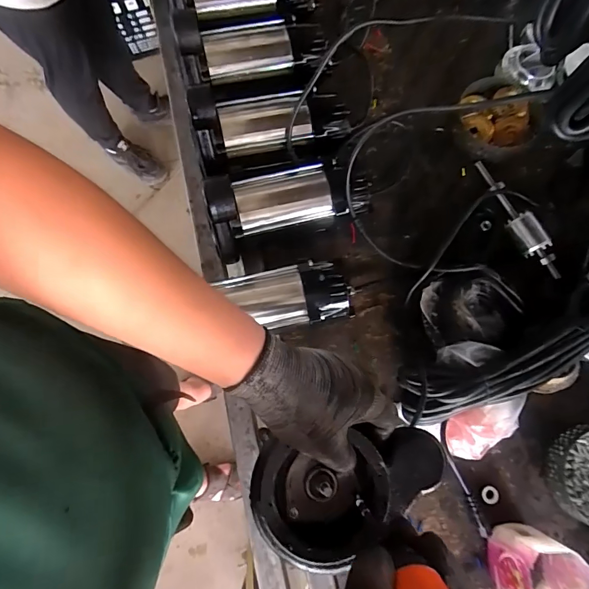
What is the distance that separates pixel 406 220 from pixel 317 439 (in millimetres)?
447

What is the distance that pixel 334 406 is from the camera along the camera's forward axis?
0.302 m

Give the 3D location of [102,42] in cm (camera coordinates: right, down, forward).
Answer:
(-60.8, -80.0, 125.7)

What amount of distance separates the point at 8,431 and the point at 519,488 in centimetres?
61.7

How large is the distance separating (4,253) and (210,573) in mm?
1361

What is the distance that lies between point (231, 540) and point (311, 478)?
3.539ft

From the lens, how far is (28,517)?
216 millimetres

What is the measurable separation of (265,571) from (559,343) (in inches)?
19.50

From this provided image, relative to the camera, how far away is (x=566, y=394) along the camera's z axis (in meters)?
0.584

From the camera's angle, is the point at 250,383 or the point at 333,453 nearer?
the point at 250,383

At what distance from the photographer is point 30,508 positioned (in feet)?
0.717

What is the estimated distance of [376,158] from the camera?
0.668 meters

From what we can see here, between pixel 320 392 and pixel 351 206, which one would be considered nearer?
pixel 320 392

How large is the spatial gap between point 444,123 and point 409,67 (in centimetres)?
15.3

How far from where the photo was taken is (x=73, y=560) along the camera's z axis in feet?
0.766

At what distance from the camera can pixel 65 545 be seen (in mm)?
231

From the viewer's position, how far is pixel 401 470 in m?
0.346

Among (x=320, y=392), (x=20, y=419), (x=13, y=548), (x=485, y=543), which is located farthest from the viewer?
(x=485, y=543)

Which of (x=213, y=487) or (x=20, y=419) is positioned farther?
(x=213, y=487)

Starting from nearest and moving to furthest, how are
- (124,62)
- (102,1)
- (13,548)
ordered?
(13,548) → (102,1) → (124,62)

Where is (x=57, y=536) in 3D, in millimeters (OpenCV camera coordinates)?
(-136, 139, 227)

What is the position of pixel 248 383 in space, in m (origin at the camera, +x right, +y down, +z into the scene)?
(-0.033, 0.063, 0.283)

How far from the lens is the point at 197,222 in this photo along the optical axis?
0.636 metres
